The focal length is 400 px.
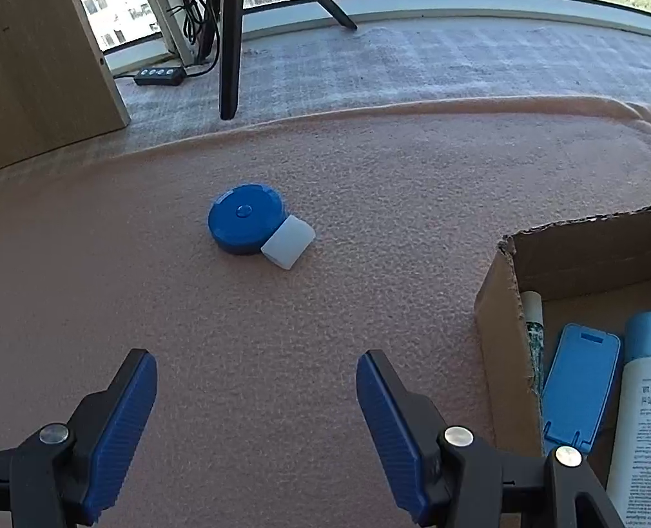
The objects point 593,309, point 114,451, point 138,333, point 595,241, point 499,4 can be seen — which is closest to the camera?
point 114,451

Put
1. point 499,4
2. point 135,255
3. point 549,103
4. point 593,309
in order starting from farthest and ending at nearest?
point 499,4 → point 549,103 → point 135,255 → point 593,309

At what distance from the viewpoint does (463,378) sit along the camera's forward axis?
0.192 m

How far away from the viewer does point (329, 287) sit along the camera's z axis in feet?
0.750

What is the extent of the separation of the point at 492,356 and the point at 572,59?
14.65 inches

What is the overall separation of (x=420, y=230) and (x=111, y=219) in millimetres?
230

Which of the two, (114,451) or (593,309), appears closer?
(114,451)

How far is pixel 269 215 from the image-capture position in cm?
24.4

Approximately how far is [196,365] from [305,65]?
0.304m

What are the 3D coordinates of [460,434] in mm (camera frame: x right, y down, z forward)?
(31, 37, 79)

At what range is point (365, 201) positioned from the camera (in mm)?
259

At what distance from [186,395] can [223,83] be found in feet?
0.841

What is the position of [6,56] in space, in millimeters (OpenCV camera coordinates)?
(-309, -212, 261)

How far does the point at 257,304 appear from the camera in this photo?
227 mm

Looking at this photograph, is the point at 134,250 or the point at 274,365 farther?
the point at 134,250

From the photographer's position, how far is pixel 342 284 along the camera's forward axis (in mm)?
228

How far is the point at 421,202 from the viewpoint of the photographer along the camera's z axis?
0.253 metres

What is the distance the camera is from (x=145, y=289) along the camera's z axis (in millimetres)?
241

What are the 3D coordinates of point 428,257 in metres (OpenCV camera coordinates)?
(0.062, -0.003, 0.231)

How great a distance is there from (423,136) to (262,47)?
233mm

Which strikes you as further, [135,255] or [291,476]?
[135,255]

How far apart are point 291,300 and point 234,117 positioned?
7.59 inches

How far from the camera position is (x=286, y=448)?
0.183 m
